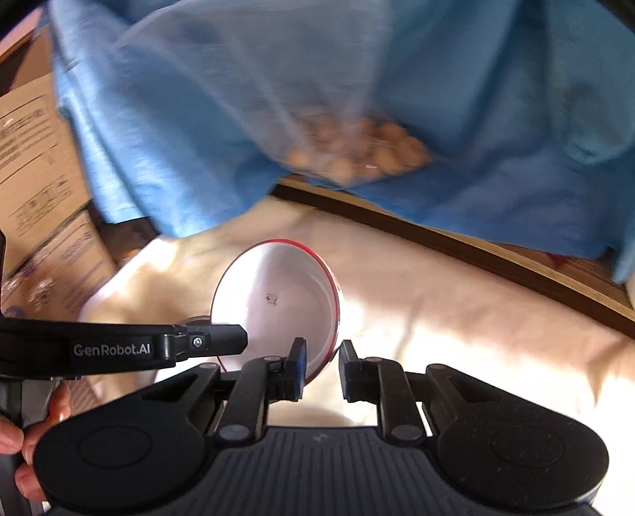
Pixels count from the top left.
Looking at this photo, what's the depth of the point at (323, 417)? Tell me briefly.

The point at (323, 417) sits about 213 millimetres away.

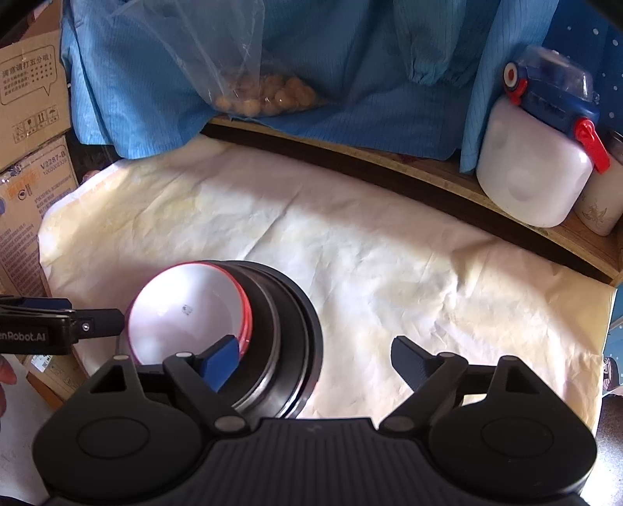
Looking at this photo, what's the depth of the point at (337, 31)? Tell me briefly.

The point at (337, 31) sits about 265 millimetres away.

